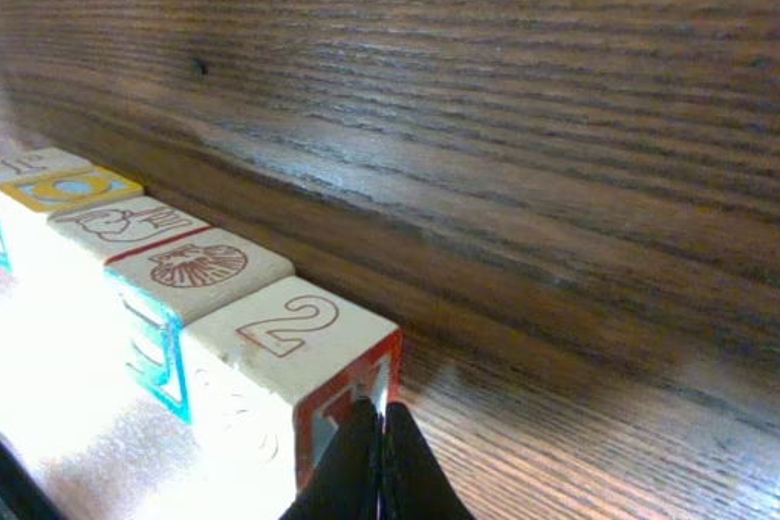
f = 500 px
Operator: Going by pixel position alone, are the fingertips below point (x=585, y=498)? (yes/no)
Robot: No
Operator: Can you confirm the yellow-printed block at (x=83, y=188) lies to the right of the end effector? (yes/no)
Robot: No
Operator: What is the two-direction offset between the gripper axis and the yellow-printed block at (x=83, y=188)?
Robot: Left by 8 centimetres, up by 3 centimetres
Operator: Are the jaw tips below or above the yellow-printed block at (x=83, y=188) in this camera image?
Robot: Below
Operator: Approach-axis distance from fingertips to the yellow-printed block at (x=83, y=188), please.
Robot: Around 6 centimetres
